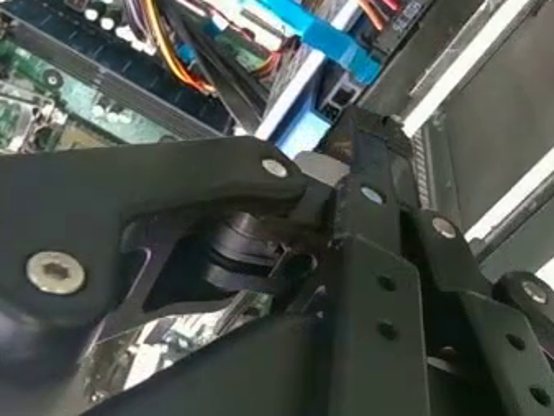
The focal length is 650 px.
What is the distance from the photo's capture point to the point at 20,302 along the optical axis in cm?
7.0

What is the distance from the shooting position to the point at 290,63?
26.1 centimetres

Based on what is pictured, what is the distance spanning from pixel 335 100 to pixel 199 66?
0.133 m

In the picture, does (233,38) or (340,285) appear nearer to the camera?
(340,285)

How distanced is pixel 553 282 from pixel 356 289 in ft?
1.326

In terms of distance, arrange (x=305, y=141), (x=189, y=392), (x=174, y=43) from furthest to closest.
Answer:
(x=174, y=43) > (x=305, y=141) > (x=189, y=392)

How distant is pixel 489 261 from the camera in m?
0.221

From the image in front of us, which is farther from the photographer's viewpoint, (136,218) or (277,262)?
(277,262)

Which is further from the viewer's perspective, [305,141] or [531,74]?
[531,74]

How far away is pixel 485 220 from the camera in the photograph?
21.8 centimetres

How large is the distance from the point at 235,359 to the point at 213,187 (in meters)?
0.033

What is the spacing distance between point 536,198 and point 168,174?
14.7 cm

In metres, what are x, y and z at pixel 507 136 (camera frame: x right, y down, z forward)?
(0.102, -0.032, 0.280)

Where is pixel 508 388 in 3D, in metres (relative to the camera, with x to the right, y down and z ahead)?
(0.031, 0.024, 0.086)

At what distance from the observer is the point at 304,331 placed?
0.090 m

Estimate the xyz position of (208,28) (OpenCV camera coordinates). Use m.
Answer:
(-0.032, -0.085, 0.308)

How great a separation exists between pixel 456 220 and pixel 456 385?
20.2 cm

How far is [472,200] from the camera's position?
0.284m

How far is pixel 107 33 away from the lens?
352 mm

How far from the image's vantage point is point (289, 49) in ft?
0.909

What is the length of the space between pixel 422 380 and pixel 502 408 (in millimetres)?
14

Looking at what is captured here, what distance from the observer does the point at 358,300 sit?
3.45 inches

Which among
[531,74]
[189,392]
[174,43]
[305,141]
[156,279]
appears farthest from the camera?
[174,43]
